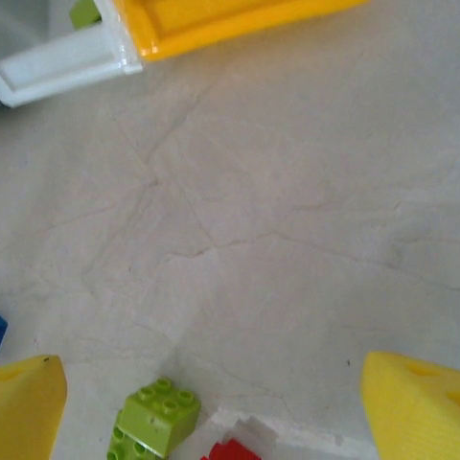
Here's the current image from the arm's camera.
**Which way, and how far, should the hand shift sideways to be centered on the green lego at x=159, y=414?**
1.0 inches to the left.

**How much must you move, and which ways, to put your fingers on the green brick at x=121, y=443?**
2.0 inches to the left; 5.3 inches down; 2.9 inches forward.

